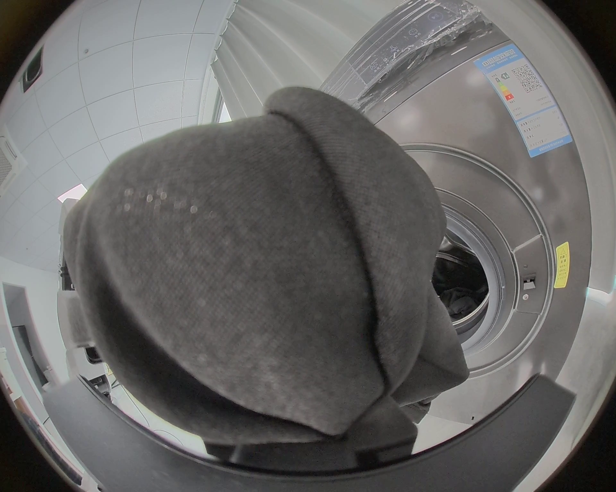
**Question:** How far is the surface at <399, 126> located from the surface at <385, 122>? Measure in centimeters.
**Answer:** 1.9

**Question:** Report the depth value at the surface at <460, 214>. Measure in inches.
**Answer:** 6.0

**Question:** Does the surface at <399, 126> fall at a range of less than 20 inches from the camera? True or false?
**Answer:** True

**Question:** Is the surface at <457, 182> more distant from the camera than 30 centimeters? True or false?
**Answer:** False

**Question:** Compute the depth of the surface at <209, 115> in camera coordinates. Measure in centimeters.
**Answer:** 180.5

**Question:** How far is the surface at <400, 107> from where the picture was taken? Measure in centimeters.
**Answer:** 14.1

